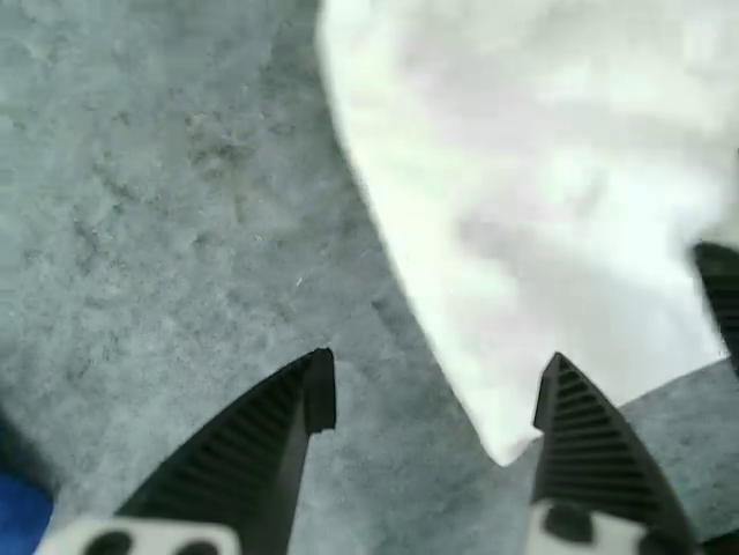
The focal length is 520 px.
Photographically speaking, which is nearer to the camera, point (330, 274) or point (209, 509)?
point (209, 509)

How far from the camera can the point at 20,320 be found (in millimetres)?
198

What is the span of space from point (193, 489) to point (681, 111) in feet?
0.60

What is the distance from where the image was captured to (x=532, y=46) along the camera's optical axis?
0.17 m

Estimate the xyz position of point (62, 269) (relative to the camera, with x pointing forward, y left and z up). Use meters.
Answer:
(0.191, 0.111, 0.003)

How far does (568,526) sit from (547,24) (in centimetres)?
15.1

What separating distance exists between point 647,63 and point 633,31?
1.1 cm

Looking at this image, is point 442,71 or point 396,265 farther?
point 396,265

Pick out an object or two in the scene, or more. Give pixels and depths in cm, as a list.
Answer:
- white shirt (520, 208): 18.5 cm

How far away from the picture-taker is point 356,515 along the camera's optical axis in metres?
0.23

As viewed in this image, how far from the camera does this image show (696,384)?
0.21 m

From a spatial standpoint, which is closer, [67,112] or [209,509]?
[209,509]

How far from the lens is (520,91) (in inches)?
6.78

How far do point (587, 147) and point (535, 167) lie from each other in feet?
0.06

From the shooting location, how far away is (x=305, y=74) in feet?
0.56

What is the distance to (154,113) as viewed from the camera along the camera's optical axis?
174mm

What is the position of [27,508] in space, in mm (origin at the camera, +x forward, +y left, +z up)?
(208, 136, -92)

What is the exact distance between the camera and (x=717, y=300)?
0.16 meters
